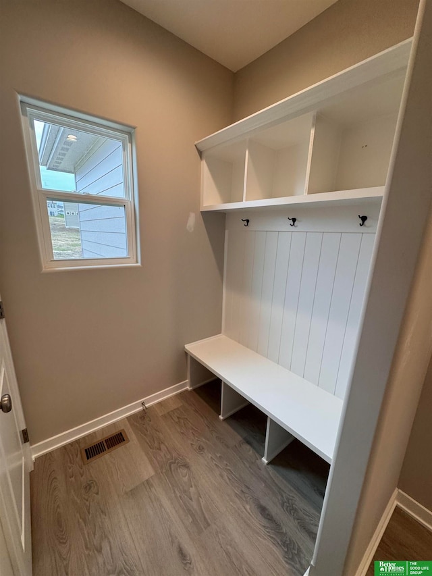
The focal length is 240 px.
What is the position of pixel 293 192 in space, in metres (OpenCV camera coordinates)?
(0.56, -0.68, 1.68)

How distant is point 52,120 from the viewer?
141 cm

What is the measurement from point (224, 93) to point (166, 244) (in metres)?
1.35

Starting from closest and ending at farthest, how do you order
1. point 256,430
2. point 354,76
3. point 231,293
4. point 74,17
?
point 354,76 → point 74,17 → point 256,430 → point 231,293

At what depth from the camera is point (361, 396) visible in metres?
0.72

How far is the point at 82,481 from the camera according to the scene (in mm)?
1442

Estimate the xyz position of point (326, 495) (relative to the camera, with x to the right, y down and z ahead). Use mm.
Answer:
(417, 784, 890)

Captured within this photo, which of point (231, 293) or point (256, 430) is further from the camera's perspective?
point (231, 293)

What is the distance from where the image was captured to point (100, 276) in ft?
5.36

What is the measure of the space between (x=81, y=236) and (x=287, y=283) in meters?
1.49

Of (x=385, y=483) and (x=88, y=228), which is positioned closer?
(x=385, y=483)

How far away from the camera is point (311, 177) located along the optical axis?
133 cm

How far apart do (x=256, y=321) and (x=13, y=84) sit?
6.88ft

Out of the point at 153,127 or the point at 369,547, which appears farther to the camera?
the point at 153,127

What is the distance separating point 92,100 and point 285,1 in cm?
125

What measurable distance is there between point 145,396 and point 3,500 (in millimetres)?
1357

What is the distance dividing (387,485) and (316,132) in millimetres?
1828

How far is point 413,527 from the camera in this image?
1247 mm

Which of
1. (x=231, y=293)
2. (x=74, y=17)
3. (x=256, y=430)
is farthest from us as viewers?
(x=231, y=293)

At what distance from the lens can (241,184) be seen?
2068mm

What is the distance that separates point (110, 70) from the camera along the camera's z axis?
1.43m

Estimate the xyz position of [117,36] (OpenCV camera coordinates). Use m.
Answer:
(-0.60, -1.52, 1.42)

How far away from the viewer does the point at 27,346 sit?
4.73ft
